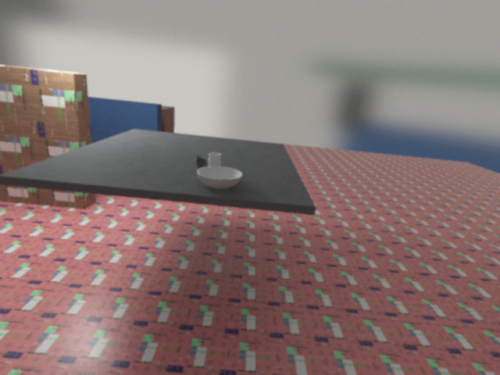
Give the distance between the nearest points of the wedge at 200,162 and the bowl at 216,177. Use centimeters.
8.4

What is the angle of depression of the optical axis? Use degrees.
19

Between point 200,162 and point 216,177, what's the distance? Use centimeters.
14.9

